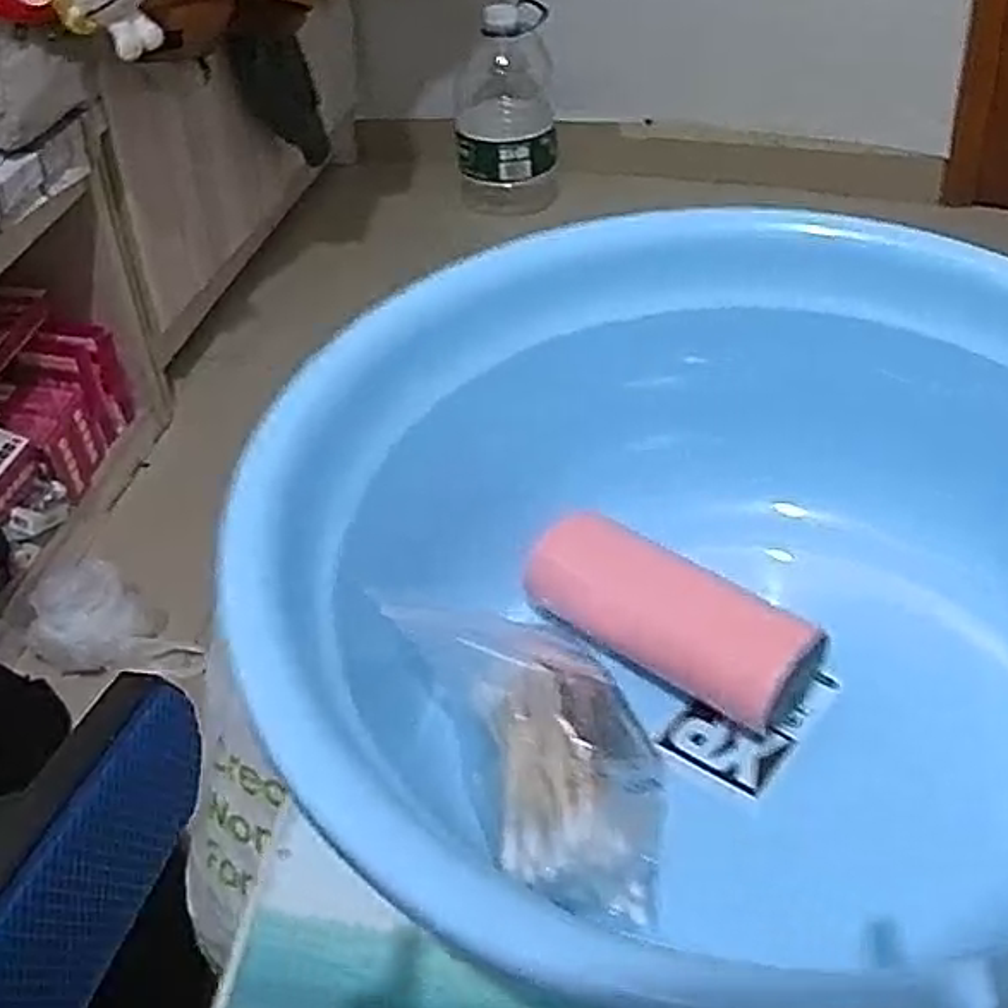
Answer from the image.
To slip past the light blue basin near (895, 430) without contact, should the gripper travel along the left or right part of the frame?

Left

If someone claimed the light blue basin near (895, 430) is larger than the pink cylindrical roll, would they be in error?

No

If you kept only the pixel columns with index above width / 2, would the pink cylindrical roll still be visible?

Yes

